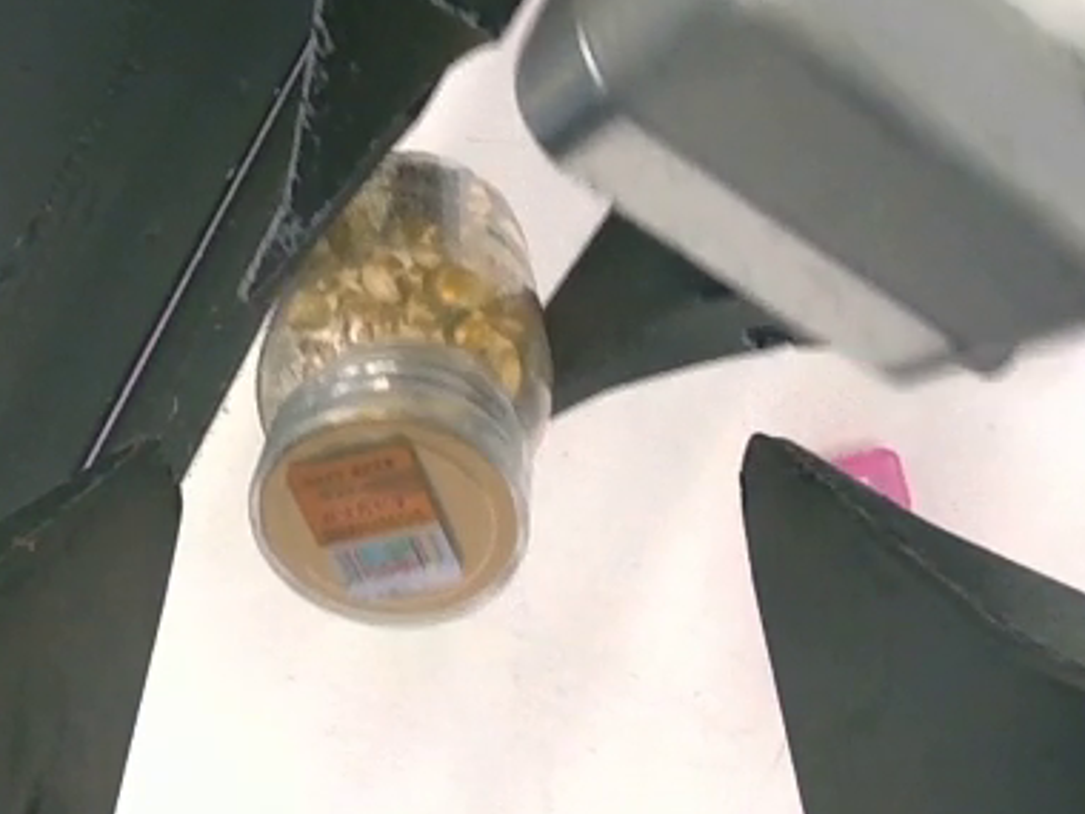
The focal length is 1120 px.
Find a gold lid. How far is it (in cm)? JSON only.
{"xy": [386, 518], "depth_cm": 16.0}
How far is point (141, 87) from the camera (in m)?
0.45
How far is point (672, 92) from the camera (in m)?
0.07
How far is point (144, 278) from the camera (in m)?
0.44
